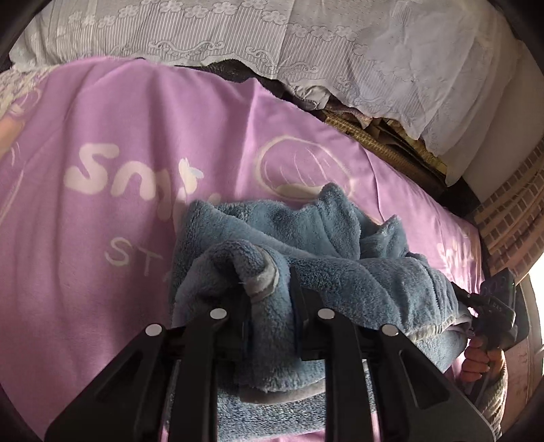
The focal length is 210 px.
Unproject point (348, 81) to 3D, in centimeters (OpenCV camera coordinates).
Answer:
(19.2, -34.7, 40.0)

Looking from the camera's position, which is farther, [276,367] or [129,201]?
[129,201]

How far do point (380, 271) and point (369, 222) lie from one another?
12.7 cm

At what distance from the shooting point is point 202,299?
0.097 m

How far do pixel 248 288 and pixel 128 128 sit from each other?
0.208 m

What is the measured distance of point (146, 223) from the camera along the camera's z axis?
13.6cm

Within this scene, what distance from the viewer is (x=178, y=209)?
0.153 metres

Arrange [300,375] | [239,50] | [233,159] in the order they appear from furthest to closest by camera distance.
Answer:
[239,50] → [233,159] → [300,375]

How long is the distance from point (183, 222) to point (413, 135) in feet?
2.082

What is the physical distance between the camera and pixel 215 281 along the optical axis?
0.317 ft

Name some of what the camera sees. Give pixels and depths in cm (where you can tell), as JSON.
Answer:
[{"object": "woven mat", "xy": [367, 136], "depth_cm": 52.2}, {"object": "purple blanket", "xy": [102, 245], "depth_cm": 10.6}, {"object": "checked curtain", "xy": [510, 221]}, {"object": "white lace cover", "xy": [306, 44]}]

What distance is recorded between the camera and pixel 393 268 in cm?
12.8

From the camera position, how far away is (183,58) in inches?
13.20

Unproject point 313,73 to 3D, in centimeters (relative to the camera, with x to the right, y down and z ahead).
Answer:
(10.2, -35.2, 39.3)

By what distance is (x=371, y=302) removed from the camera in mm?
101

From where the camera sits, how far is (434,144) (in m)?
0.501

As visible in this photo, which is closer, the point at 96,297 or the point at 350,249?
the point at 96,297

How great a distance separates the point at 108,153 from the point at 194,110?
13.4 centimetres
